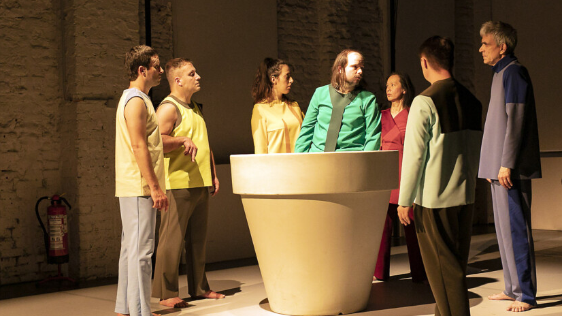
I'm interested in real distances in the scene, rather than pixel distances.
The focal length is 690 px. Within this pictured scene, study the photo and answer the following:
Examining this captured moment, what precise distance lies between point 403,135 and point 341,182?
5.29ft

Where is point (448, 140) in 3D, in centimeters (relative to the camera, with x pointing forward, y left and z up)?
(339, -83, 9)

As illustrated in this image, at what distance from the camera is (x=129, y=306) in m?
3.90

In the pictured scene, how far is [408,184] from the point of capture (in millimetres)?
3415

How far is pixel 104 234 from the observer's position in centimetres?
591

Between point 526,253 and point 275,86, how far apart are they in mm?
2027

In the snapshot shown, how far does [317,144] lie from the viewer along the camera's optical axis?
4.40 meters

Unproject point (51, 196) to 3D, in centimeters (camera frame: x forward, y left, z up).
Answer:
(593, 197, -33)

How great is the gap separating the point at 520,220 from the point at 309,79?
13.5 ft

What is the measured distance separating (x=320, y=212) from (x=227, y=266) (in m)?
2.63

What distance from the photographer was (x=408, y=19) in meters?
8.91

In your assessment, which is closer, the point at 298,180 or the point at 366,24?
the point at 298,180

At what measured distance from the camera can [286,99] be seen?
16.3 feet

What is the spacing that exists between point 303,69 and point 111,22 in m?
2.58

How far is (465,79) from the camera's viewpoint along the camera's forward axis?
9.51 meters

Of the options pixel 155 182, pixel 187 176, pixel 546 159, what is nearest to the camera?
pixel 155 182

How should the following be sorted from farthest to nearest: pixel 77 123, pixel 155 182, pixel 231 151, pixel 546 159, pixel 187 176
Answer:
1. pixel 546 159
2. pixel 231 151
3. pixel 77 123
4. pixel 187 176
5. pixel 155 182

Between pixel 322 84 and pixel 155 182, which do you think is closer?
pixel 155 182

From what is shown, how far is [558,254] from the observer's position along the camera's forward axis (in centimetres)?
636

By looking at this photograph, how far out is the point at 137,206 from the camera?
3866mm

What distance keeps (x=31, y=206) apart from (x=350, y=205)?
3.13 metres

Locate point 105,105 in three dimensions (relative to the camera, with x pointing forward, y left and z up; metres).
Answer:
(5.94, 1.51, 0.45)

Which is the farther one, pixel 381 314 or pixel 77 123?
pixel 77 123
